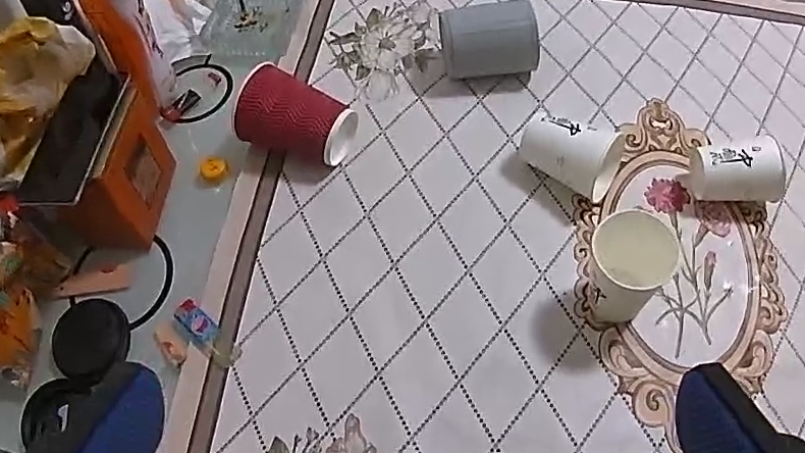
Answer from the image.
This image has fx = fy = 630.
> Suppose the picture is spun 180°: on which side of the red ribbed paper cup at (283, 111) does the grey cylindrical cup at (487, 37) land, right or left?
left
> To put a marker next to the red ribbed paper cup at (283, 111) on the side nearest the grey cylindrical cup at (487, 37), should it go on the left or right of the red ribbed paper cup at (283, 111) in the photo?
right
